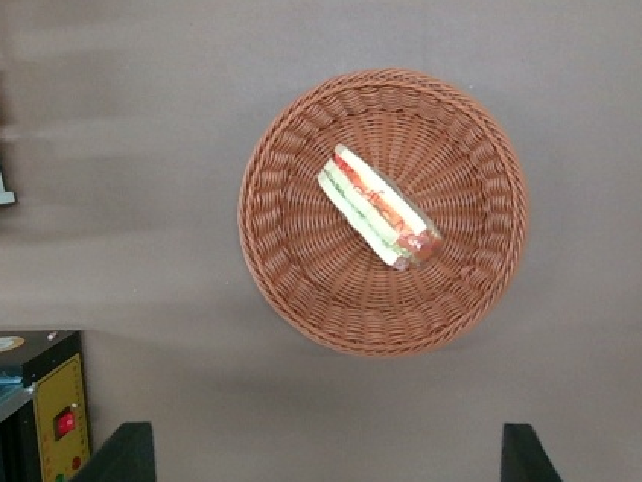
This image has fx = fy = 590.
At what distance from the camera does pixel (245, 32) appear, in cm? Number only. 60
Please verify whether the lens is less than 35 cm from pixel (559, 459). No
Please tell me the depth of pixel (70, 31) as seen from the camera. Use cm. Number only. 61
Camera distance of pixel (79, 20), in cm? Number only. 61
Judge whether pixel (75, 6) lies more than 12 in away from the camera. Yes
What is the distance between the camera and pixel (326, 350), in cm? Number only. 65
